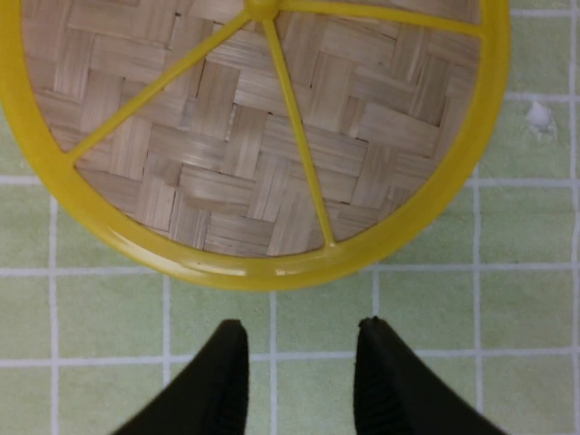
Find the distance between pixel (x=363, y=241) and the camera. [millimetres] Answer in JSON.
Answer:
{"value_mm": 223}
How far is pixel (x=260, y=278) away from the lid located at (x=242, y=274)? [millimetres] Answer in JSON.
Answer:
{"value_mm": 7}
